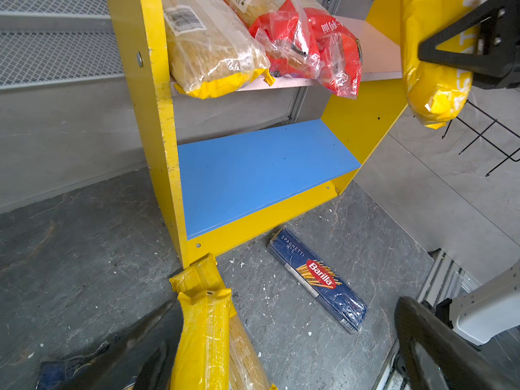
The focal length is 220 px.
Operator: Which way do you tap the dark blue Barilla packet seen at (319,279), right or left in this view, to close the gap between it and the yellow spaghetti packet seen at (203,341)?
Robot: left
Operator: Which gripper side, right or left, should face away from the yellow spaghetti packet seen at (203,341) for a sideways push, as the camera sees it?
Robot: right
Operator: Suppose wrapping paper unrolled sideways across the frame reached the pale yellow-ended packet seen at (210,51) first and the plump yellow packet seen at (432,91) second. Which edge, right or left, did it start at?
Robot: left
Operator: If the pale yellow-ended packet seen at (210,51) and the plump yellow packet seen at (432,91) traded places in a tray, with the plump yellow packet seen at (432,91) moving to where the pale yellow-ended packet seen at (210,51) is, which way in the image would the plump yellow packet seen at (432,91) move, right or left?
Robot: left
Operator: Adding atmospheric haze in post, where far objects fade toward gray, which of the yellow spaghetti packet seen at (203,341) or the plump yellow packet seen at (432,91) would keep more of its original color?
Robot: the plump yellow packet
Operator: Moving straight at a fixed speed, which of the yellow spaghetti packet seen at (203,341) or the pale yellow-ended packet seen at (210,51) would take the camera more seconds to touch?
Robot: the yellow spaghetti packet
